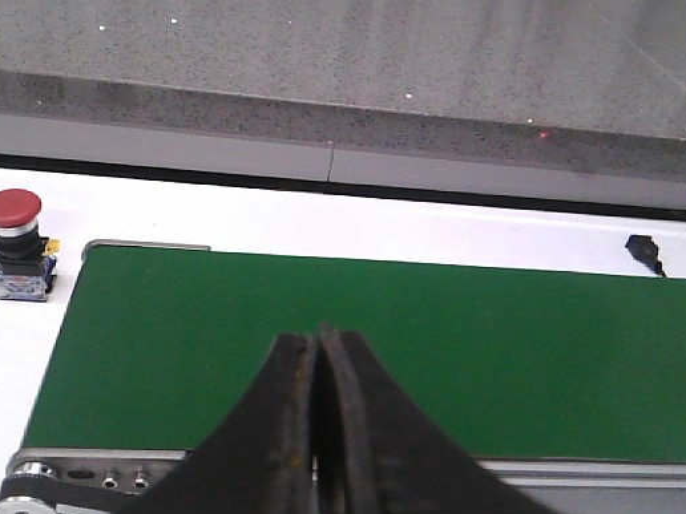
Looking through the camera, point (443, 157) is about 61.4 cm away.
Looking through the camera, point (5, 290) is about 45.5 cm away.
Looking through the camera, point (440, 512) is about 6.6 cm away.
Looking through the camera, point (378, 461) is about 7.6 cm away.
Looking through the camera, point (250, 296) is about 40.3 cm away.
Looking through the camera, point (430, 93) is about 61.3 cm away.
